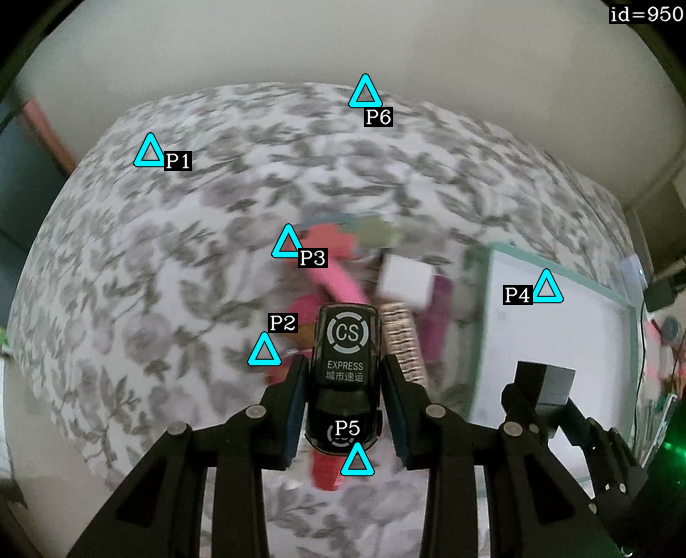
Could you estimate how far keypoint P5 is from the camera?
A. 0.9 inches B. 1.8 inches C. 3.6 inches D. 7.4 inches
D
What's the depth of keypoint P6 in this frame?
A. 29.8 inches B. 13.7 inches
B
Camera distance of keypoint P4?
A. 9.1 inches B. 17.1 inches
A
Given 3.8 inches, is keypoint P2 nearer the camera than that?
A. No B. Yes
A
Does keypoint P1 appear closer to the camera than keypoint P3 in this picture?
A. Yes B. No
B
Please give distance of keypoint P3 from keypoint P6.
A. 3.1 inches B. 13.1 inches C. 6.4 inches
B
